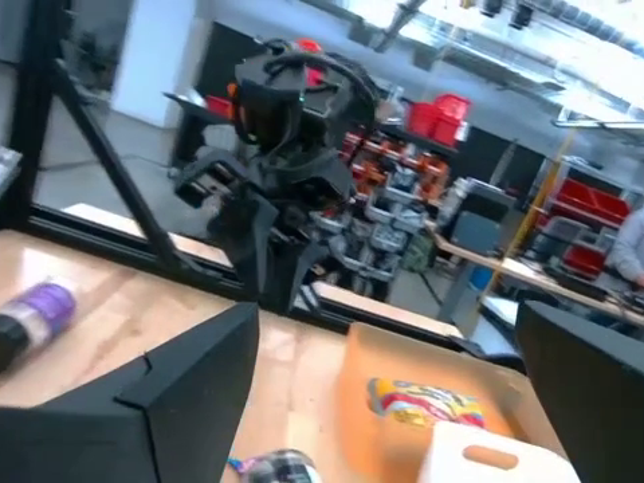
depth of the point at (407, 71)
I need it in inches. 181.9 in.
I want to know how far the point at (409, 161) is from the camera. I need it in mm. 2168 mm.
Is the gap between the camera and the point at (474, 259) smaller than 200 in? Yes.
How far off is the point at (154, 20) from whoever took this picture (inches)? 183.6 in.
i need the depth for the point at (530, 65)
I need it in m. 4.420 m.
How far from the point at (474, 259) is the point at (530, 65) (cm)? 328.4 cm.
